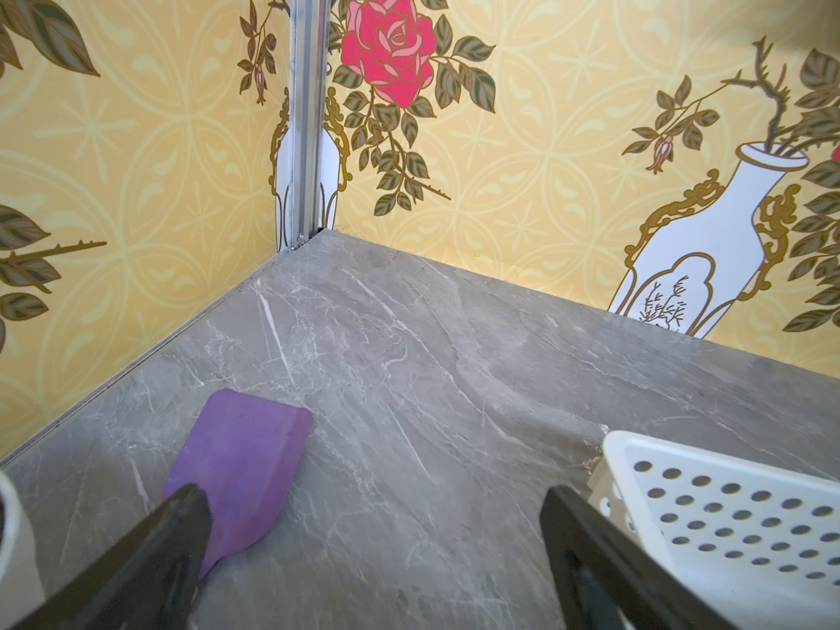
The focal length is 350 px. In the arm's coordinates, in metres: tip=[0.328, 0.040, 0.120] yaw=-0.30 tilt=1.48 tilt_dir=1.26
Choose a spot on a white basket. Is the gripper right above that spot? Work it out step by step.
White basket: at (760, 534)
Spot straight below the gripper: below the image
Offset right in the image ≈ 0.232 m
Offset up in the image ≈ 0.049 m
Image right, in the arm's axes = (cos(yaw), sin(yaw)) = (cos(-0.30), sin(-0.30)) = (0.955, -0.296)
Image up, in the arm's axes = (-sin(yaw), cos(yaw)) = (0.296, 0.955)
Move = offset right · image right + offset up · image up = 0.232 · (0.955, -0.296) + 0.049 · (0.296, 0.955) = (0.236, -0.022) m
Target = tip + move = (0.328, 0.040) + (0.236, -0.022) = (0.564, 0.018) m
Length of the move = √(0.236² + (-0.022)²) = 0.237 m
Lined up (within 0.02 m)? 0.237 ≥ 0.02, so no
